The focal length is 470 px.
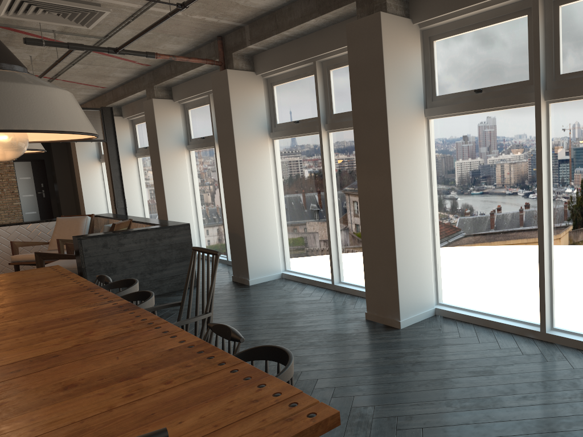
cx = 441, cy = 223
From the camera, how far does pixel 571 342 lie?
3.57m

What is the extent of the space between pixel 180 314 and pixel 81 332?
0.67 m

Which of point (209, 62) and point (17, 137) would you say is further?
point (209, 62)

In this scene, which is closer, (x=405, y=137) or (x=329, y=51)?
(x=405, y=137)

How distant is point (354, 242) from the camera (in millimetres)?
5352

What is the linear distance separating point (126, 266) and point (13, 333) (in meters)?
3.84

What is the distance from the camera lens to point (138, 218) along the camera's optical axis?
23.4 ft

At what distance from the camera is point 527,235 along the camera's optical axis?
3820 mm

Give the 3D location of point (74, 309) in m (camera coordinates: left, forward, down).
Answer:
(1.91, 2.46, 0.45)

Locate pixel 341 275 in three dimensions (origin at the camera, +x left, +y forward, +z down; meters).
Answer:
(1.18, 5.61, 0.62)

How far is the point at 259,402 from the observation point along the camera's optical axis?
1.37m

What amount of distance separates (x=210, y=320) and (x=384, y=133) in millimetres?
2053

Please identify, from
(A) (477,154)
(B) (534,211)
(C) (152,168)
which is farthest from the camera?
(C) (152,168)

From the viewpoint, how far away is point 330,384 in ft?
10.4

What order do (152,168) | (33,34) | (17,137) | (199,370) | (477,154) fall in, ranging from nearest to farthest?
(17,137) < (199,370) < (477,154) < (33,34) < (152,168)

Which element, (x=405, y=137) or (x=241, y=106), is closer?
(x=405, y=137)

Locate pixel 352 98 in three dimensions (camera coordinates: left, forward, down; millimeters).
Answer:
(793, 4199, -1105)

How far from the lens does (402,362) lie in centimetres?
347

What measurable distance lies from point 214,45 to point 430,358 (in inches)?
197

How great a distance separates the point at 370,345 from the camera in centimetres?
382

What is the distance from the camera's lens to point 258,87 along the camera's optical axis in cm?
598

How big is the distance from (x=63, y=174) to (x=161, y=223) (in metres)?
10.3

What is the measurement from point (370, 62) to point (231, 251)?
3598mm
